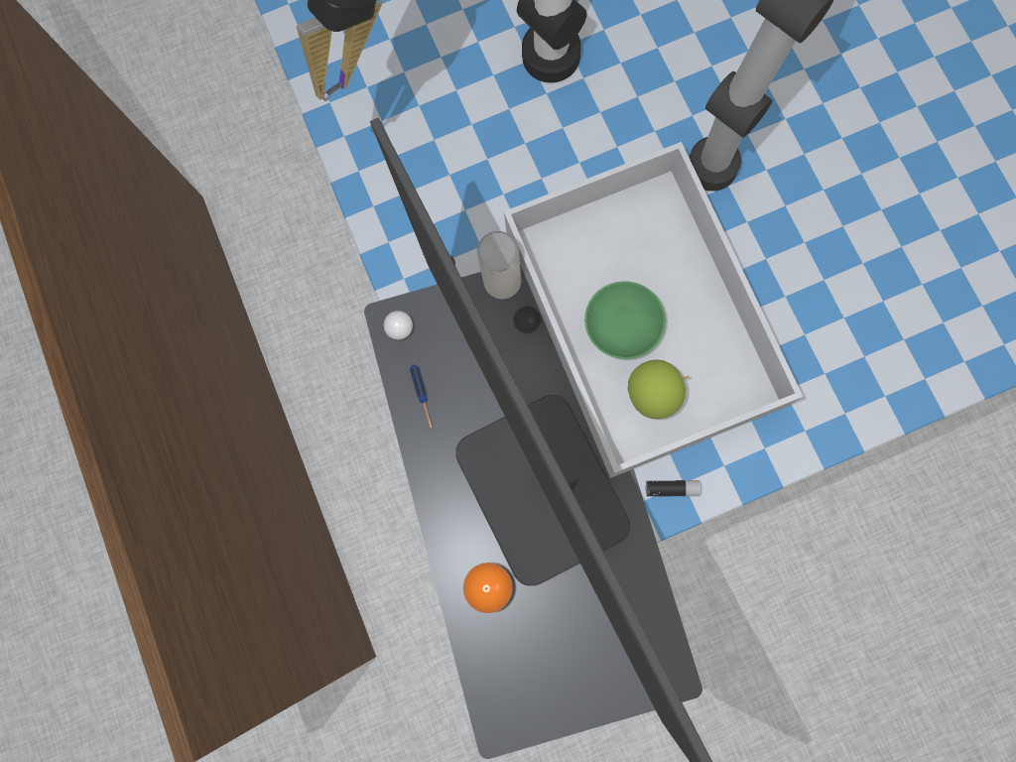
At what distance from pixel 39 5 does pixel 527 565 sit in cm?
211.6

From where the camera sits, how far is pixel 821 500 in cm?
201.4

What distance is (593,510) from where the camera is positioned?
1184 mm

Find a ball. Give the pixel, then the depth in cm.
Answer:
[527,319], 120.9 cm

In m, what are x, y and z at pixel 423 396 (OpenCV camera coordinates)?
(-0.116, 0.021, 1.222)

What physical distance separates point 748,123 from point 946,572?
1.342m

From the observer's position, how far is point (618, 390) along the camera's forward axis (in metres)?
1.222

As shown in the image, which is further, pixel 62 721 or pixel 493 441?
pixel 62 721

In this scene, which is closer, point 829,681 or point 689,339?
point 689,339

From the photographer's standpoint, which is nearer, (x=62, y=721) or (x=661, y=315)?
(x=661, y=315)

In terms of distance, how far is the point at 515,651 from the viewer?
1163 mm

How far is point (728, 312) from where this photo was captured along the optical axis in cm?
123.7

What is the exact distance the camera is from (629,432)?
1210 mm

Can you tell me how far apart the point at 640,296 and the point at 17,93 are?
0.930 m

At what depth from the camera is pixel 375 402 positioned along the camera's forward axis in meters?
2.101

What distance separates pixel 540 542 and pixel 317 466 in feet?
3.352

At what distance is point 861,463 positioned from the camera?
202.6 centimetres

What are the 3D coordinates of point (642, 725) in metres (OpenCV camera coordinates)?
(0.292, 0.749, 1.936)
